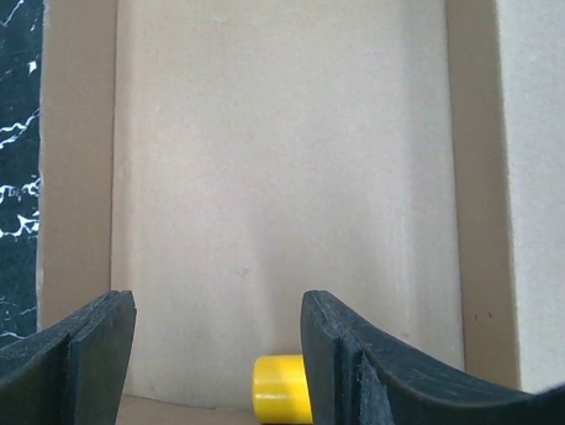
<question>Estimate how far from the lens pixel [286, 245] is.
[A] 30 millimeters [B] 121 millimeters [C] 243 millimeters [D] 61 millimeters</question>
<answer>C</answer>
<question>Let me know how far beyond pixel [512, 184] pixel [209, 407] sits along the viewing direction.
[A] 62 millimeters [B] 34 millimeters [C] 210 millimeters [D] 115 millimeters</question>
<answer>A</answer>
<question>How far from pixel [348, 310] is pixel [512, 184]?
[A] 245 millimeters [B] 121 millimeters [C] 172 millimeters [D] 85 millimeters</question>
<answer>D</answer>
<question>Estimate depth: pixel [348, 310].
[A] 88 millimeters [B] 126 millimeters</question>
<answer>B</answer>
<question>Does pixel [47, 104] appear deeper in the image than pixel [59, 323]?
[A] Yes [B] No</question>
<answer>A</answer>
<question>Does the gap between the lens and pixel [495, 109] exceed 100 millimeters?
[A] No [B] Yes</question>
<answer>B</answer>
